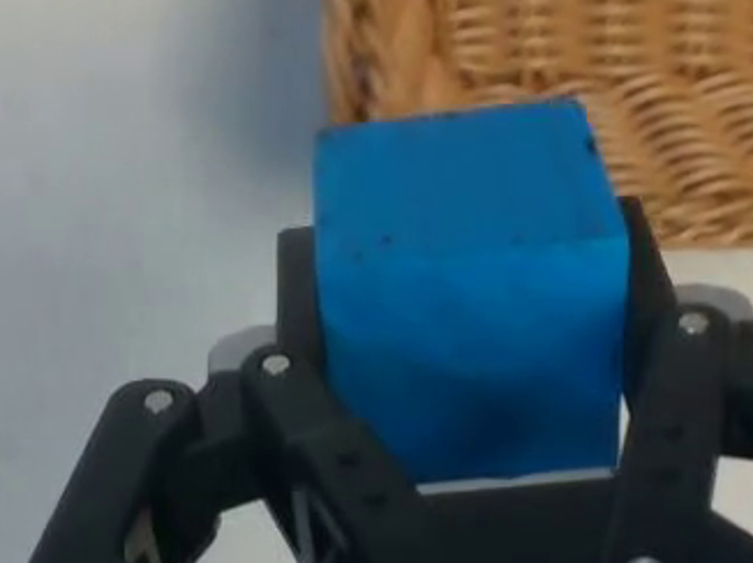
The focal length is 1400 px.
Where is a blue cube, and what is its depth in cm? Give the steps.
Position in the image: (472, 280)
Edge pixels: (319, 310), (628, 281)
Span in the image = √((628 − 319)² + (310 − 281)²) = 310 px
Actual span ≈ 4.1 cm
Depth = focal length × actual span / span in the image = 1400 × 4.1 / 310 = 18.5 cm
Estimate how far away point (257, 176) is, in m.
0.411
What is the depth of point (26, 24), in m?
0.385
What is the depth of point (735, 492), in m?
0.486
